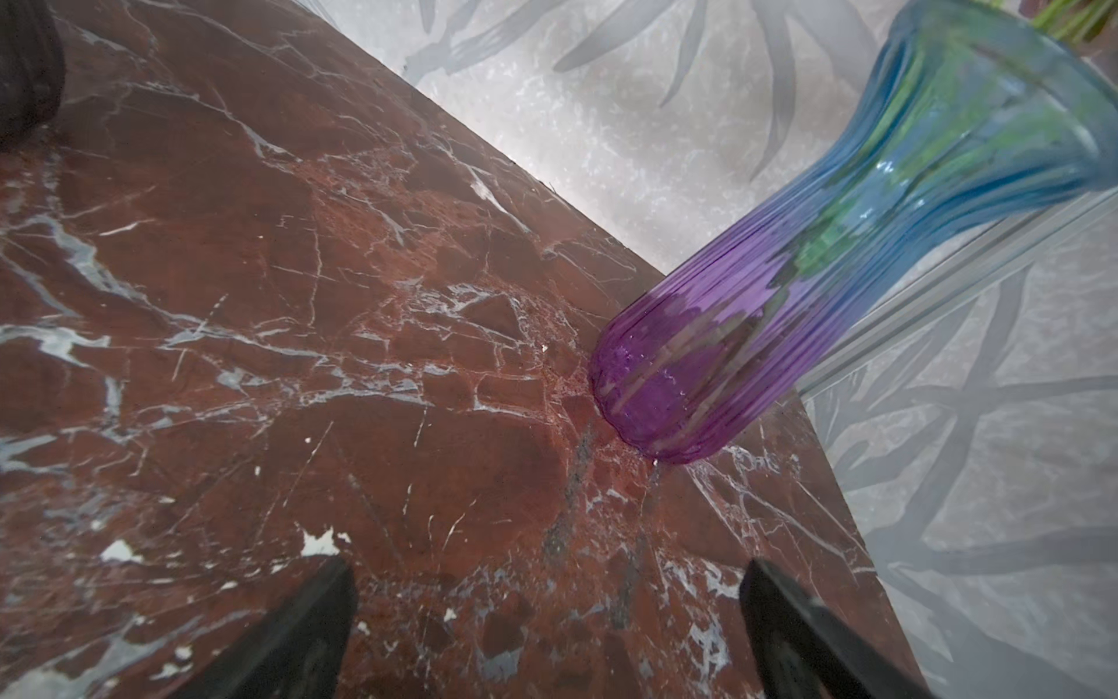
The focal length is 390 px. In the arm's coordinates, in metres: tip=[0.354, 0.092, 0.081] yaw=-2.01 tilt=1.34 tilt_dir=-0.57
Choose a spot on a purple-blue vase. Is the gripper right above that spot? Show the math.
Purple-blue vase: pixel (980, 134)
Going straight down, the gripper lands at: (438, 651)
Offset right in the picture ≈ 0.105 m
Offset up in the picture ≈ 0.113 m
Picture right, in the arm's axes = (cos(yaw), sin(yaw)) = (cos(-2.01), sin(-2.01)) = (-0.425, -0.905)
Picture up, in the arm's axes = (-sin(yaw), cos(yaw)) = (0.905, -0.425)
Move = offset right × picture right + offset up × picture up = 0.105 × (-0.425, -0.905) + 0.113 × (0.905, -0.425) = (0.058, -0.143) m
Target = tip + move = (0.354, 0.092) + (0.058, -0.143) = (0.412, -0.051) m
Length of the move = √(0.058² + (-0.143)²) = 0.154 m
Lined up (within 0.02 m)? 0.154 ≥ 0.02, so no
